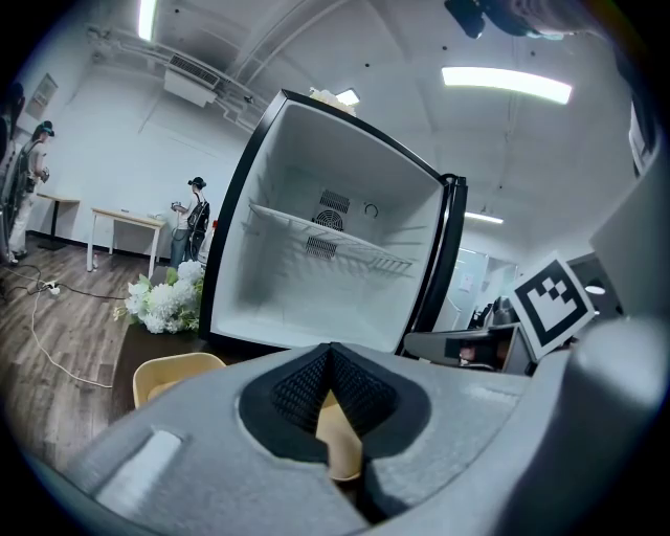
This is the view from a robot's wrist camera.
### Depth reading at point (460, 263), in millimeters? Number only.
3742

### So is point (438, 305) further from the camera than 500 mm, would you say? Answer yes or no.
No

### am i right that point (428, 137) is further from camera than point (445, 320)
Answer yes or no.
Yes

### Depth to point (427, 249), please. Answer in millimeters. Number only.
323

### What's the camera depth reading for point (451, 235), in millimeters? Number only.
292

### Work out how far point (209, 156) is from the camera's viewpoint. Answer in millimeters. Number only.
2130

